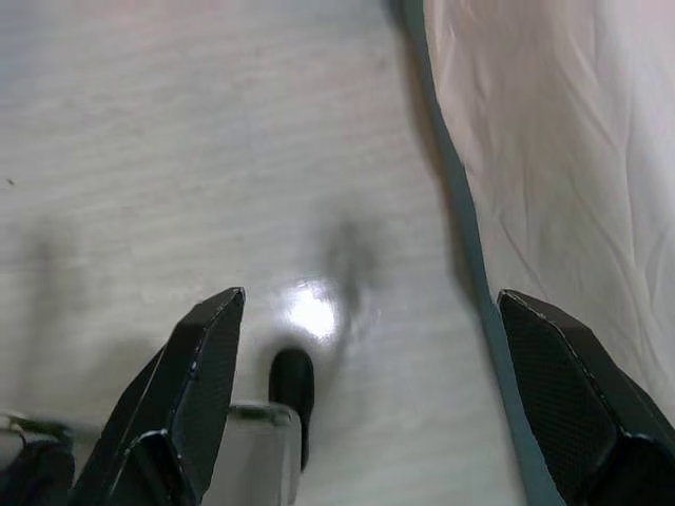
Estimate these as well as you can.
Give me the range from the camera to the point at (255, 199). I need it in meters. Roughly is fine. About 0.70 meters.
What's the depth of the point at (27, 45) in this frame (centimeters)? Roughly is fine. About 82 centimeters from the camera.
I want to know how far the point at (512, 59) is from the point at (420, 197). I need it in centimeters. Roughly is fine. The distance is about 36 centimeters.
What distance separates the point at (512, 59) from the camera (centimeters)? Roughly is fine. It's roughly 35 centimeters from the lens.
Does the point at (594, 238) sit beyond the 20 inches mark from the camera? No
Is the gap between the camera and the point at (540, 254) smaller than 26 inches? Yes
